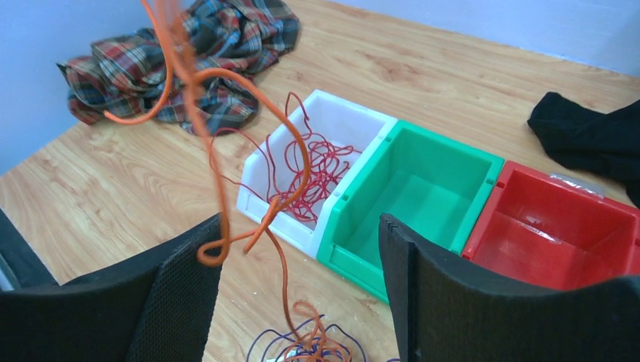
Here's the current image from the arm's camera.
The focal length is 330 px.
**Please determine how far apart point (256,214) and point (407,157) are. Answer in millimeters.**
The vector from point (256,214) to point (407,157) has a length of 196 millimetres.

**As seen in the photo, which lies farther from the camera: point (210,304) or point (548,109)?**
Out of point (210,304) and point (548,109), the one further from the camera is point (548,109).

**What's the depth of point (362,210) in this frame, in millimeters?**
The camera sees point (362,210) at a depth of 375 millimetres.

